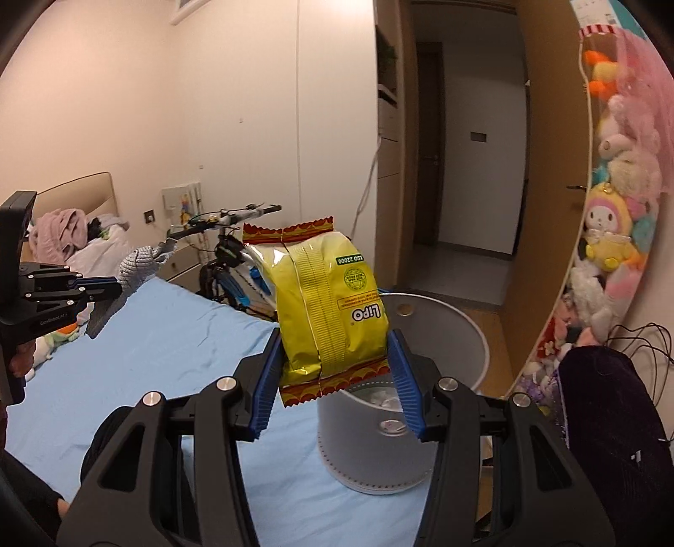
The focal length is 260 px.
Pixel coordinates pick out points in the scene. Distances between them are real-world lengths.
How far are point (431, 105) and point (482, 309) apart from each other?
209.7 cm

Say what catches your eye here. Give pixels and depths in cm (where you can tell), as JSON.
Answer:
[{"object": "yellow snack bag", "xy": [329, 312], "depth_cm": 10.9}, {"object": "dark cloth", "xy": [607, 399]}]

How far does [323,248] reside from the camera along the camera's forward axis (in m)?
0.12

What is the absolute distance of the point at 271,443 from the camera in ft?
1.39

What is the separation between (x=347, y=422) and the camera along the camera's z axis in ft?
0.83

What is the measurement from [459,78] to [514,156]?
1.01 m

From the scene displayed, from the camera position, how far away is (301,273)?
110 millimetres

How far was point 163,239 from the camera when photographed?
67.95 inches

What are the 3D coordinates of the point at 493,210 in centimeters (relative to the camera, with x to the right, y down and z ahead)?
(169.9, -65.8, 239.6)

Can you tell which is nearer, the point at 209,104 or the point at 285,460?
the point at 285,460

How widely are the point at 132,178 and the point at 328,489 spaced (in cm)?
201.1

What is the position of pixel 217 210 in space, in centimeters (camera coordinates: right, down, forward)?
(-79.3, -40.0, 156.6)

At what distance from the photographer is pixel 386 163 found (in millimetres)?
1176

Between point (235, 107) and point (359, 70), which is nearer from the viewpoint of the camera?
point (359, 70)

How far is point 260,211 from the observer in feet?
3.80

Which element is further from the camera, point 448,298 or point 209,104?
point 448,298

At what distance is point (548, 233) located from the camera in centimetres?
93.7

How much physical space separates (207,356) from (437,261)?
2302 millimetres
